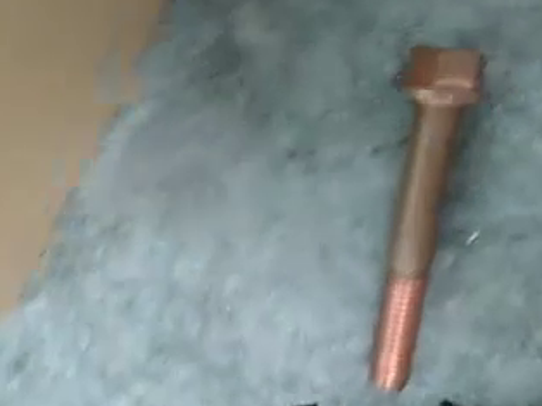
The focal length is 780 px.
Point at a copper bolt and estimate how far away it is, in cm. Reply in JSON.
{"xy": [444, 76], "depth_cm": 15.2}
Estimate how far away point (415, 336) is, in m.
0.175
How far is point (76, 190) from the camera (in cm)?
18.2
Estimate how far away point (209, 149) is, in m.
0.178
